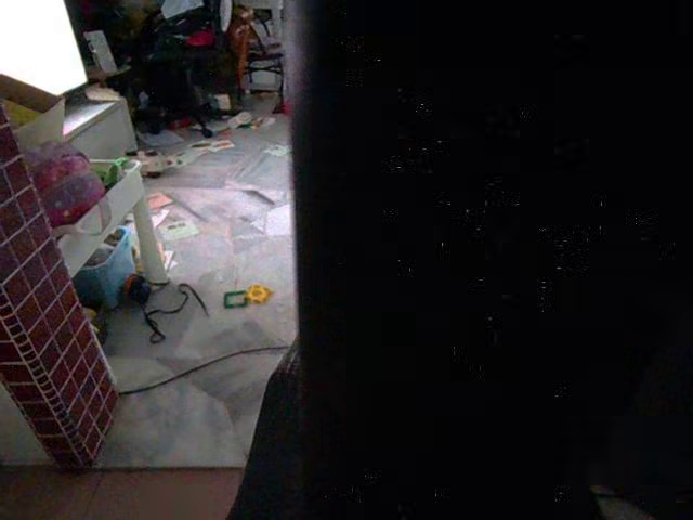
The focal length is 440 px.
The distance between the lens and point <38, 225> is seventy-four centimetres.
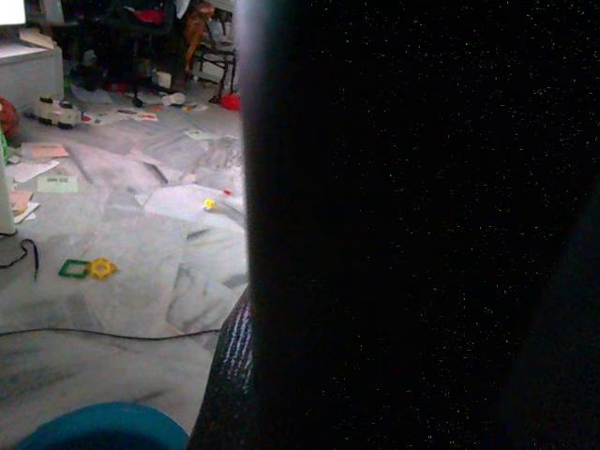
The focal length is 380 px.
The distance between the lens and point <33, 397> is eighty-two centimetres.
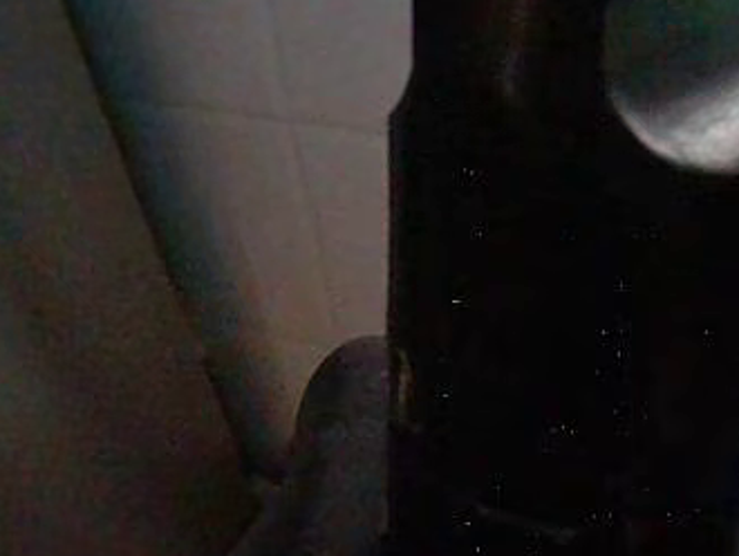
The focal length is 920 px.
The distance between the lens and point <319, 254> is seventy-eight centimetres.
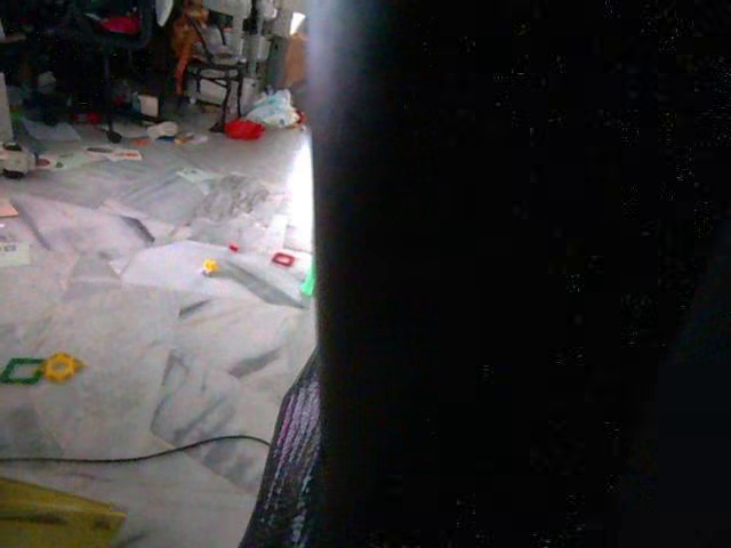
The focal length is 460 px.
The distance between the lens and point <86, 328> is one hundred seventeen centimetres.
